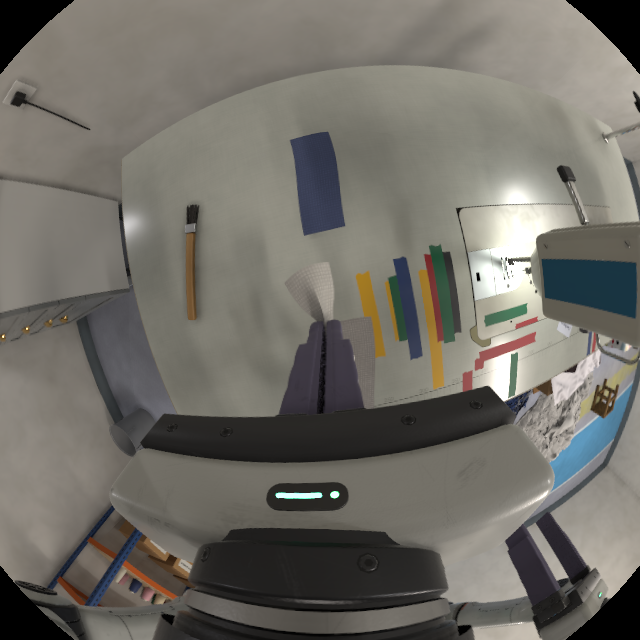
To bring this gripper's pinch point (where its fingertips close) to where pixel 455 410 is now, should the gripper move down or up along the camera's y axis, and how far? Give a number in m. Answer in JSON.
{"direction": "down", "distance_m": 0.017}

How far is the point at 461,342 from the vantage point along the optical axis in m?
0.284

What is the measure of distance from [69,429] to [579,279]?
2001 mm

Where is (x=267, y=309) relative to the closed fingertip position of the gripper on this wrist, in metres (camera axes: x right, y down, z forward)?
(-0.070, -0.024, 0.082)

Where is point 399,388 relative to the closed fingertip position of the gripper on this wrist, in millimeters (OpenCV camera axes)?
(99, 79, 93)

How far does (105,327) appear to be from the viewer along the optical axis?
115.1 centimetres

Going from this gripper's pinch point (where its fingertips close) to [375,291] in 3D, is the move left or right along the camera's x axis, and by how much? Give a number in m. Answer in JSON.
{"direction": "right", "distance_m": 0.059}

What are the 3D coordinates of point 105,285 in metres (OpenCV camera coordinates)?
(-0.951, -0.153, 0.774)

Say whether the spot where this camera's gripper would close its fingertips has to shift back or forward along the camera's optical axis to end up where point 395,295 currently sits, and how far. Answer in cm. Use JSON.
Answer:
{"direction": "forward", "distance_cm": 7.0}

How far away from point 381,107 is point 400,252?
8.14 inches

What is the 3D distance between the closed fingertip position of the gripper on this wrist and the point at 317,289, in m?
0.040

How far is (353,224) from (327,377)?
0.205 meters

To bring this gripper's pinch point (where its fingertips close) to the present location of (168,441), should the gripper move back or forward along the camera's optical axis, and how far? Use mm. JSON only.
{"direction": "back", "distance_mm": 143}

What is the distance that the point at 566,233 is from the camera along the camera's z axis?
11.8cm

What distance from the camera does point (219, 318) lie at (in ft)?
0.969

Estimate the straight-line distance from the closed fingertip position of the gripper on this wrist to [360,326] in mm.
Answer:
90

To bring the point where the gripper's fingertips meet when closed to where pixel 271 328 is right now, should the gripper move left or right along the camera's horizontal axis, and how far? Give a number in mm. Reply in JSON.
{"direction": "left", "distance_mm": 65}

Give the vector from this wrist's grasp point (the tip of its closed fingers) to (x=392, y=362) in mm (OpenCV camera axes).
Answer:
(85, 42, 86)

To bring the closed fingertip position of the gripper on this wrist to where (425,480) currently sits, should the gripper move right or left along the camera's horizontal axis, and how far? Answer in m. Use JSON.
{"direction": "right", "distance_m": 0.018}

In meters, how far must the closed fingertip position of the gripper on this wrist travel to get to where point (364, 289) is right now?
0.097
